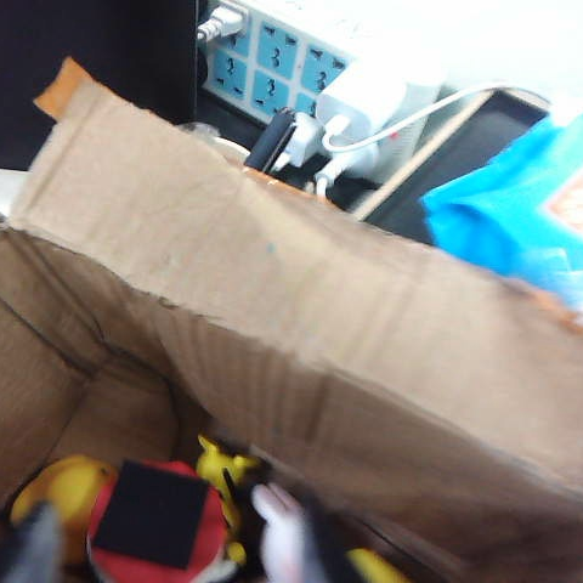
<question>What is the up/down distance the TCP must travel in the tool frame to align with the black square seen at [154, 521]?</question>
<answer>Around 89 mm down, I think.</answer>
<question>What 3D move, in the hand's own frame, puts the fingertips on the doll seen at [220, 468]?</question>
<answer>The gripper should go 1 mm right, 112 mm down and 104 mm forward.</answer>
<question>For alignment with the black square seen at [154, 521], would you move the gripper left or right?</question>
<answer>Left, as far as I can tell.</answer>
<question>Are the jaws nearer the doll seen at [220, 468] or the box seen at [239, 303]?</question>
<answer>The box, it's closer.</answer>
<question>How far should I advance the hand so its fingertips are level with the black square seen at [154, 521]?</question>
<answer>Approximately 61 mm.</answer>
